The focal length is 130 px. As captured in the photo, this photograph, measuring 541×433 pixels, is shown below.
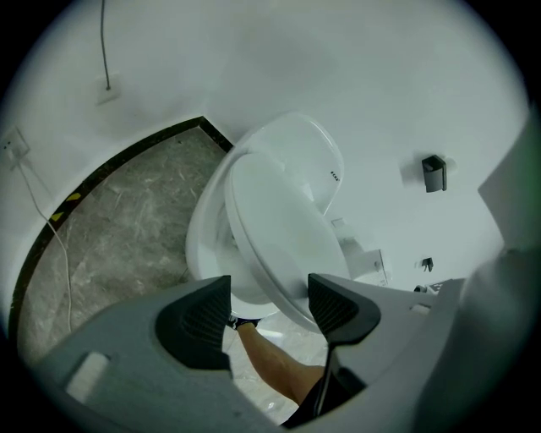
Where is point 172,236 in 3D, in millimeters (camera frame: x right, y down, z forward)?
(-464, 105, 520)

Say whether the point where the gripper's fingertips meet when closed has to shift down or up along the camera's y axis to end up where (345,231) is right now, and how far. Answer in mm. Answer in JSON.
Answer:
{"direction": "down", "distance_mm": 91}

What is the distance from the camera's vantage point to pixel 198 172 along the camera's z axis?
700mm

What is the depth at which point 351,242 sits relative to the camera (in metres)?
1.055

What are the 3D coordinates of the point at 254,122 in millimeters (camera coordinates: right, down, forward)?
(-97, -554, 666)

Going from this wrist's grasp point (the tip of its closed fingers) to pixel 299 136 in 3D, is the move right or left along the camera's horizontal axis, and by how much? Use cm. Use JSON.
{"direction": "right", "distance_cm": 8.8}

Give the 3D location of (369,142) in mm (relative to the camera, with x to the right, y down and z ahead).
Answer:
(520, -377, 515)

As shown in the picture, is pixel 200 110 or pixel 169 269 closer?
pixel 169 269

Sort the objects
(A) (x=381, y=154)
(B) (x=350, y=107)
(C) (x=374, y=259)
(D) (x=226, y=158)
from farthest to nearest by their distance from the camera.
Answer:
(C) (x=374, y=259) > (A) (x=381, y=154) > (B) (x=350, y=107) > (D) (x=226, y=158)

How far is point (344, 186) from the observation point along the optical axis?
74.4 centimetres

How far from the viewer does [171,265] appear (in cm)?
47.5

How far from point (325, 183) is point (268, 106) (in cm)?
53.3

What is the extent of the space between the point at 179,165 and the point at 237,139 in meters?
0.410

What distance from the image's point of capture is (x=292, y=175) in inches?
18.83

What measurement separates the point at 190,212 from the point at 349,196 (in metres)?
0.973

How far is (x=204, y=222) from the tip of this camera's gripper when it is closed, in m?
0.220

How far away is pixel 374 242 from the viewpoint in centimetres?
94.5

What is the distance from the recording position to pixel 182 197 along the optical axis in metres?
0.601

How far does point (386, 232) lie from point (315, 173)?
0.907 metres

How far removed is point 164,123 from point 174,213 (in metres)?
0.549

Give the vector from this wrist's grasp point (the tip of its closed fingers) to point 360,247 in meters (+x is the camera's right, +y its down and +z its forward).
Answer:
(0.857, 0.263, 0.945)

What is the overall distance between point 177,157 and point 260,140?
1.980ft

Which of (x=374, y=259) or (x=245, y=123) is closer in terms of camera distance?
(x=245, y=123)

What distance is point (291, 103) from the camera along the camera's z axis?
1.749ft

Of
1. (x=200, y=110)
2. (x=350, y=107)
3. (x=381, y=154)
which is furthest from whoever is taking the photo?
(x=200, y=110)

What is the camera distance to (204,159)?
75.1 centimetres

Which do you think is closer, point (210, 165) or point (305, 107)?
point (305, 107)
